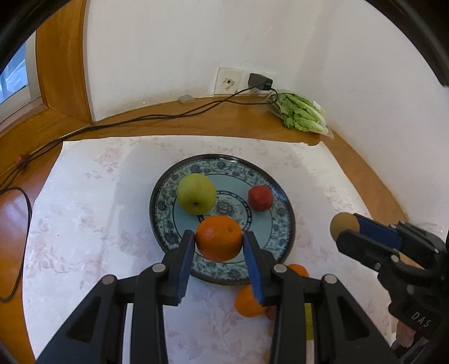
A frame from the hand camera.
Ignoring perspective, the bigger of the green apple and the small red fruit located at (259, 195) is the green apple.
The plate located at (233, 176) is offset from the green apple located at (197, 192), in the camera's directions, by 0.042 m to the right, 0.023 m up and 0.072 m forward.
